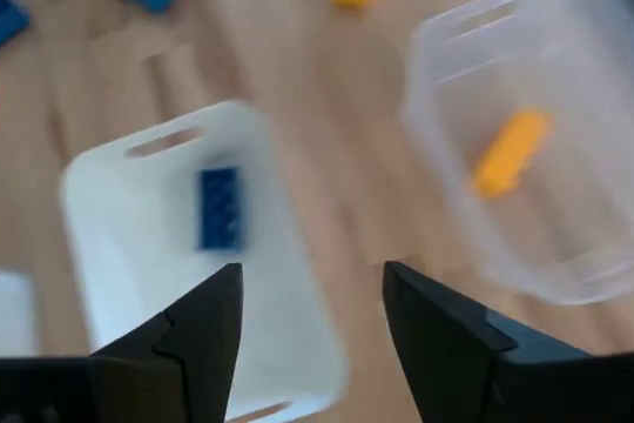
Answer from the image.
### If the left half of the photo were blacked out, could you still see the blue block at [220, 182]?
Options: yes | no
no

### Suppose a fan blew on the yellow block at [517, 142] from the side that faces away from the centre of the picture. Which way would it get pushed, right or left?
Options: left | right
left

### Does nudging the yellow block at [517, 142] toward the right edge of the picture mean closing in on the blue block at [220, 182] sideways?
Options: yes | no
no

